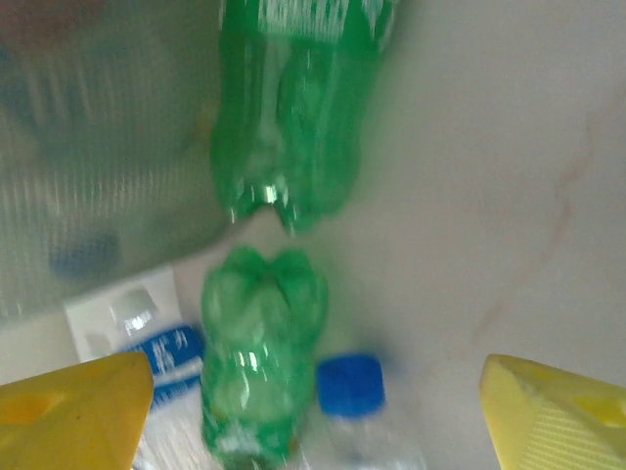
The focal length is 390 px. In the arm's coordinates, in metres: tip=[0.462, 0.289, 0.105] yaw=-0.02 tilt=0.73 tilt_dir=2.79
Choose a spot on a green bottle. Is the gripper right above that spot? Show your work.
Green bottle: at (264, 308)
Going straight down, the gripper lands at: (449, 279)
Offset right in the picture ~ -0.061 m
Offset up in the picture ~ -0.016 m
Picture right, in the arm's axes = (cos(yaw), sin(yaw)) = (cos(-0.02), sin(-0.02)) = (1.000, -0.020)
Picture up, in the arm's axes = (-sin(yaw), cos(yaw)) = (0.020, 1.000)
Move = offset right * picture right + offset up * picture up = -0.061 * (1.000, -0.020) + (-0.016) * (0.020, 1.000) = (-0.061, -0.015) m
Target = tip + move = (0.462, 0.289) + (-0.061, -0.015) = (0.401, 0.274) m
Distance to move = sqrt((-0.061)**2 + (-0.015)**2) = 0.063 m
Lined up (within 0.02 m)? 0.063 >= 0.02, so no
